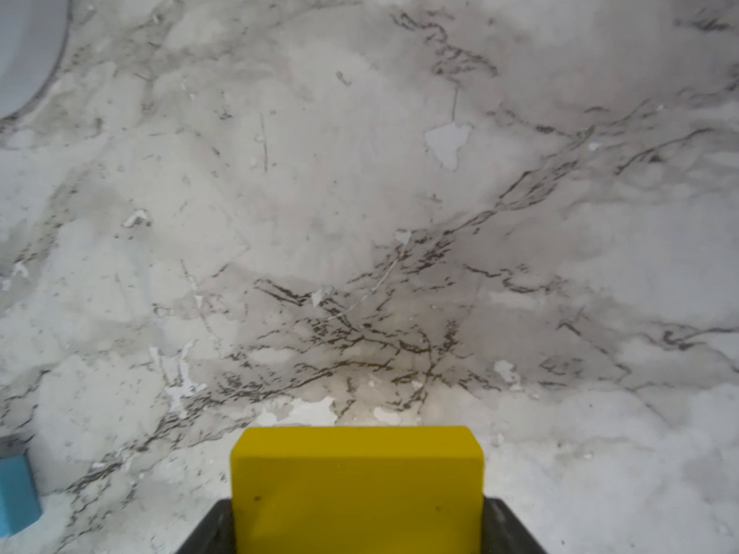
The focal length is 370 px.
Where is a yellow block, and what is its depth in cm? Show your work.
Position in the image: (345, 497)
Opposite edges: (232, 499), (482, 499)
Apparent span = 482 − 232 = 250 px
Real span ≈ 5.8 cm
Distance from the camera = focal length × real span / apparent span = 370 × 5.8 / 250 = 8.6 cm
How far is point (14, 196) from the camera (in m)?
0.161
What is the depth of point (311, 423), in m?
0.146
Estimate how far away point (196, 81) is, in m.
0.145
